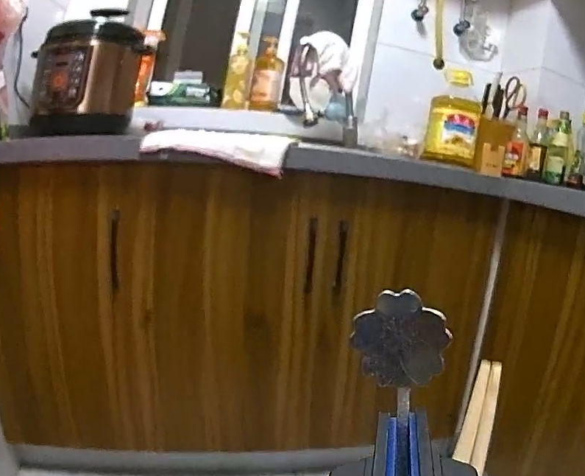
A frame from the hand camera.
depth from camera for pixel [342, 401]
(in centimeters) 101.6
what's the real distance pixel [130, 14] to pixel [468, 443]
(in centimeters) 152.5
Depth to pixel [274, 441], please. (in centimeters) 101.8
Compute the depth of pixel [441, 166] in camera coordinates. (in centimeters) 91.9
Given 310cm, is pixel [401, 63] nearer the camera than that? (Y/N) Y
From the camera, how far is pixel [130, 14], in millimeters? 1283
